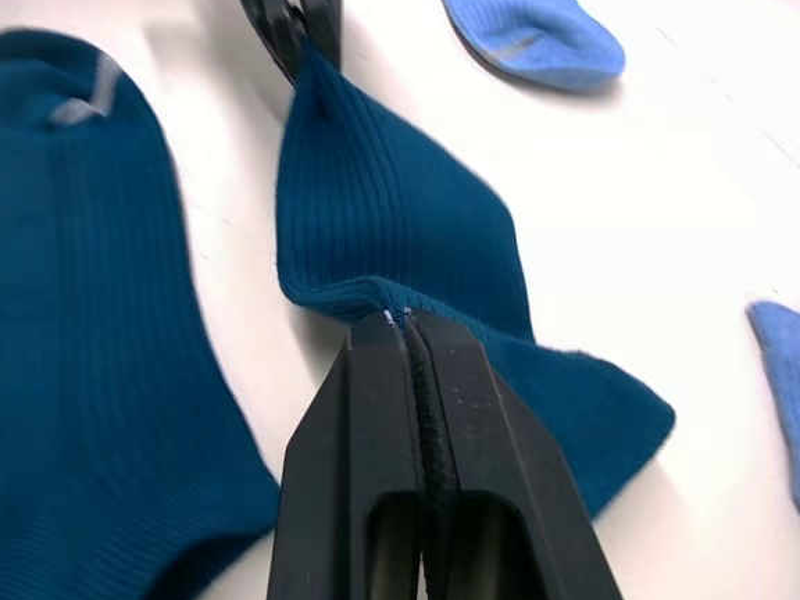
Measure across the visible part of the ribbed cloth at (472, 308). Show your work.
Actual size ≈ 13.7 cm
Opposite edges: (281, 156), (655, 453)
Size in the image = sqrt((655 - 281)^2 + (453 - 156)^2) = 478 px
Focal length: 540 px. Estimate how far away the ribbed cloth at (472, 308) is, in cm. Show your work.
Depth = focal length * actual size / size in the image = 540 * 13.7 / 478 = 15.5 cm
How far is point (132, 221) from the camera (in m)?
0.169
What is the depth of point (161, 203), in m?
0.175
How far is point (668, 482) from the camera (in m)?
0.152
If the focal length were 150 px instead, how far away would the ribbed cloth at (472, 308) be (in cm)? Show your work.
Depth = focal length * actual size / size in the image = 150 * 13.7 / 478 = 4.3 cm
